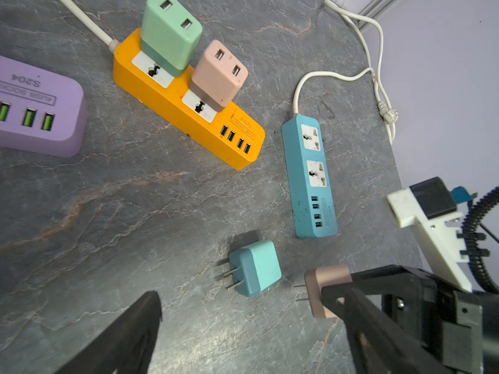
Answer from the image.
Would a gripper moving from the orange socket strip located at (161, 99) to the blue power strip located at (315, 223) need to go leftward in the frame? no
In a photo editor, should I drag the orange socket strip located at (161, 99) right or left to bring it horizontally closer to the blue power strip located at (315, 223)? right
